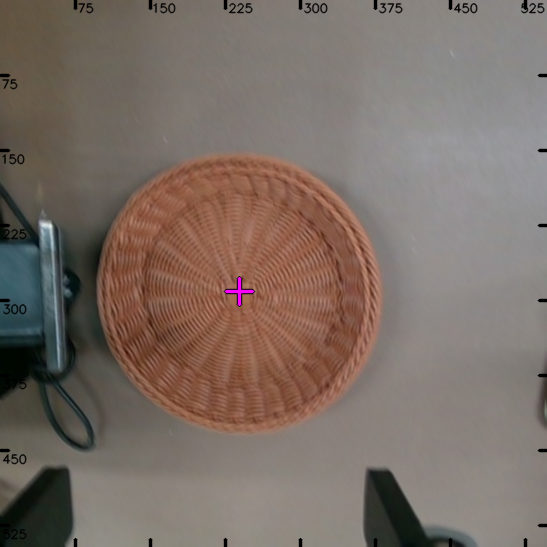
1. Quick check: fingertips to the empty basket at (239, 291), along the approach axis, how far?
About 39.4 cm
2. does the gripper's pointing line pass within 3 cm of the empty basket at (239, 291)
Yes
